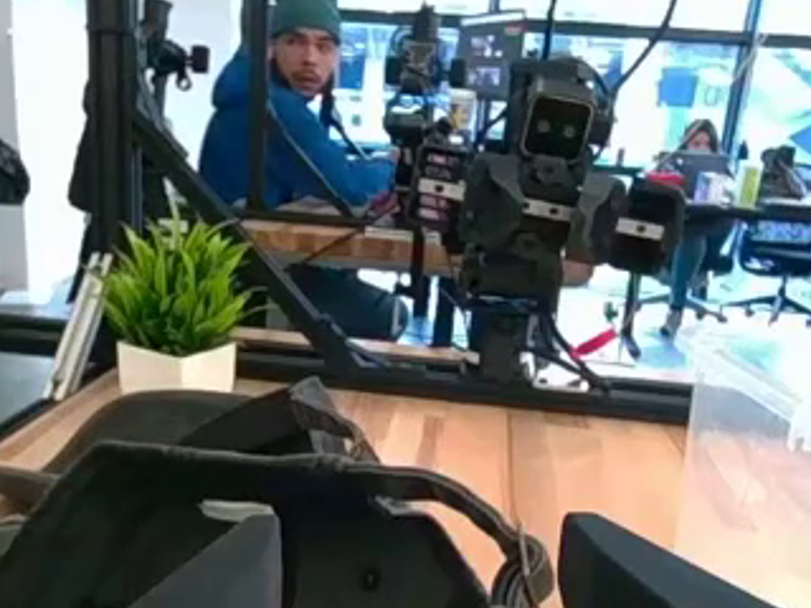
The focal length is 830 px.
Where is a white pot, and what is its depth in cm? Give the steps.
Pixel: (153, 371)
Endpoints: (120, 368), (234, 368)
Span in pixels = 234 - 120 = 114 px
Actual span ≈ 8.7 cm
Depth = focal length * actual span / span in pixels = 830 * 8.7 / 114 = 63.3 cm
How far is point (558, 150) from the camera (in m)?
0.585
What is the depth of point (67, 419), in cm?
66.3
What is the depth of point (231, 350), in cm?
65.5
